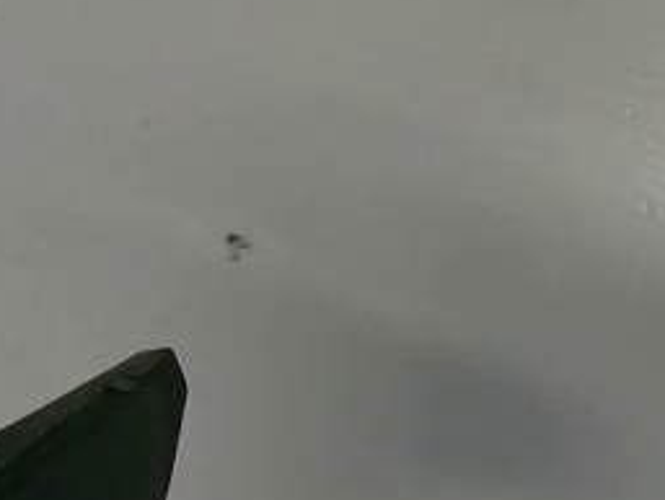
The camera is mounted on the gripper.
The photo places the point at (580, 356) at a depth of 31.0 centimeters.
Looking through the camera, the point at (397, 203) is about 33.2 centimeters away.
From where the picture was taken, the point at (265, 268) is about 34.9 centimeters away.
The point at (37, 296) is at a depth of 38.0 centimeters.
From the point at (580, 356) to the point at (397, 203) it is 7.7 centimeters.
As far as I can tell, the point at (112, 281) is 37.0 centimeters from the camera.
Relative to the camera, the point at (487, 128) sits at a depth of 32.1 centimeters.
